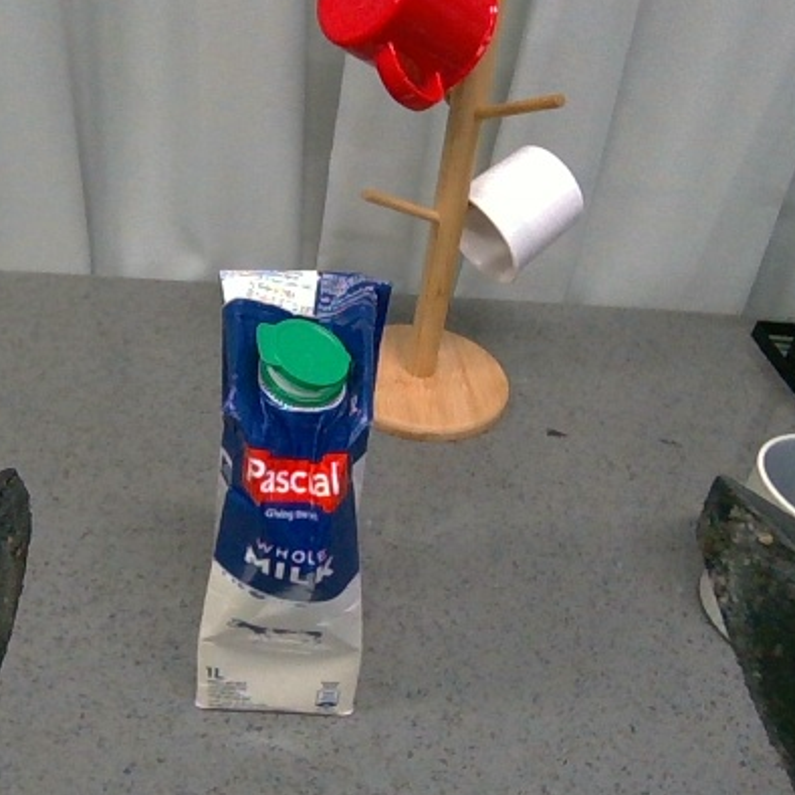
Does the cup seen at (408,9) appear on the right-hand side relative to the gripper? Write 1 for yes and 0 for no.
1
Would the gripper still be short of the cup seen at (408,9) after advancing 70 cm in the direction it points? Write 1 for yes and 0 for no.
0
